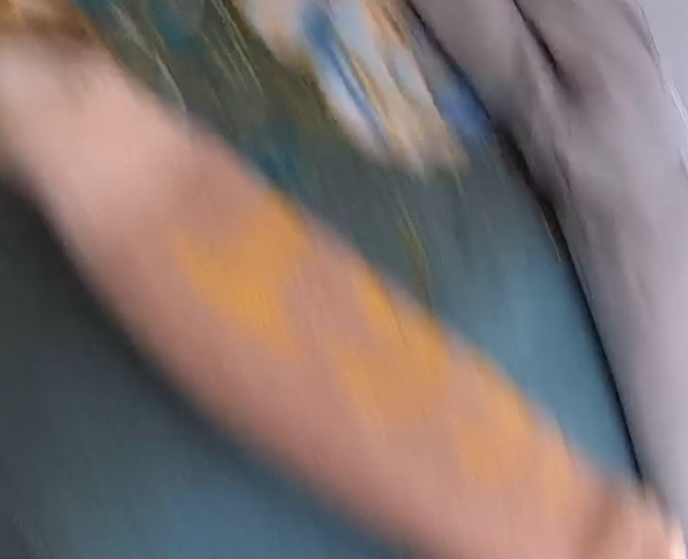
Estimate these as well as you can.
In this image, the depth of the spot at (34, 543) is roughly 12.3 centimeters.
Of the two, the spot at (252, 8) and the spot at (264, 195), the one nearest the camera is the spot at (264, 195).
In this image, the depth of the spot at (233, 391) is roughly 17.7 centimeters.
